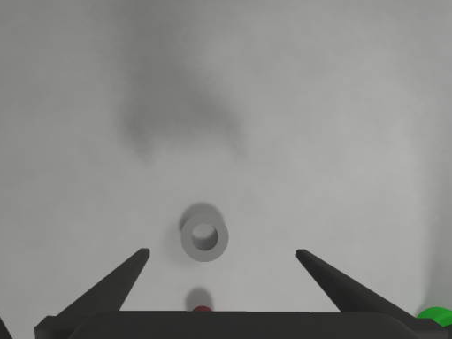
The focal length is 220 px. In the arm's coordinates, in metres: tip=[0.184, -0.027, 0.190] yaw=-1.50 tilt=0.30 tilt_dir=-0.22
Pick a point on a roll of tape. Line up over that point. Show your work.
Roll of tape: at (215, 249)
Where the gripper would land: (206, 239)
Gap right in the picture ~ 0.008 m
Gap up in the picture ~ -0.010 m
Picture right, in the arm's axes = (cos(yaw), sin(yaw)) = (cos(-1.50), sin(-1.50)) = (0.071, -0.997)
Picture up, in the arm's axes = (-sin(yaw), cos(yaw)) = (0.997, 0.071)
Move = gap right * picture right + gap up * picture up = 0.008 * (0.071, -0.997) + (-0.010) * (0.997, 0.071) = (-0.009, -0.009) m
Target = tip + move = (0.184, -0.027) + (-0.009, -0.009) = (0.175, -0.036) m
Distance to move = sqrt((-0.009)**2 + (-0.009)**2) = 0.013 m
Lined up before the move (within 0.02 m)? 0.013 < 0.02, so yes
